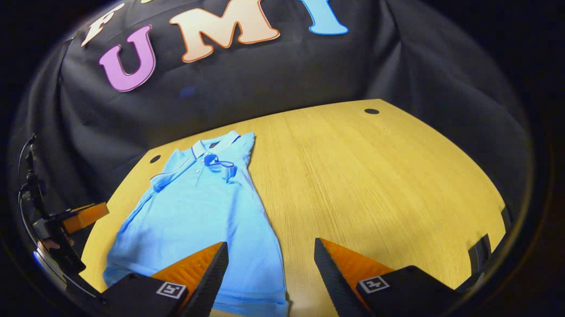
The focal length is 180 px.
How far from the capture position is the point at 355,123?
50.1cm

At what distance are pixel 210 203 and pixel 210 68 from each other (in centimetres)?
53.7

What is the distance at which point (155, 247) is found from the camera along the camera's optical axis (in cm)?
22.6

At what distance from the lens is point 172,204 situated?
0.325m

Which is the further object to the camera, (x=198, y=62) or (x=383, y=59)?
(x=383, y=59)

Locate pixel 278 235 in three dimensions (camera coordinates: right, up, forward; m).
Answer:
(-0.004, -0.131, 0.238)

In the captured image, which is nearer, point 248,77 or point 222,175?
point 222,175

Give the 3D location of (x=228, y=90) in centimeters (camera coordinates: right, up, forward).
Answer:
(-19.7, 29.6, 59.2)

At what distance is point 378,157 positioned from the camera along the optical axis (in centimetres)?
34.6

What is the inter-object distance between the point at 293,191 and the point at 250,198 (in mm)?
80

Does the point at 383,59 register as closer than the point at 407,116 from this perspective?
No

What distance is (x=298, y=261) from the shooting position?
0.644ft

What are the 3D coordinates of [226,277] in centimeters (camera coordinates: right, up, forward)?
(-7.6, -19.0, 18.2)

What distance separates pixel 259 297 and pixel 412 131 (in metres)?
0.570

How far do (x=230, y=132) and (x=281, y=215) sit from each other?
1.296 ft

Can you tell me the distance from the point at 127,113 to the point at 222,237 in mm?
737

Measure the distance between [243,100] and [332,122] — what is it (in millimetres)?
344

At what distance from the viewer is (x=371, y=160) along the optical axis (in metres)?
0.342

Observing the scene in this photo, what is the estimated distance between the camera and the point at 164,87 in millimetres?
512

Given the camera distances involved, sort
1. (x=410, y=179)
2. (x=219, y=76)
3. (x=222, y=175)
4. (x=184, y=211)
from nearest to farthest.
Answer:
(x=410, y=179)
(x=184, y=211)
(x=222, y=175)
(x=219, y=76)

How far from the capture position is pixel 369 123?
19.04 inches

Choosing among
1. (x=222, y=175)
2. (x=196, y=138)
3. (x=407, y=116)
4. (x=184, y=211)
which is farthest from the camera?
(x=196, y=138)

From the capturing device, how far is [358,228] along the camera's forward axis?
0.724ft
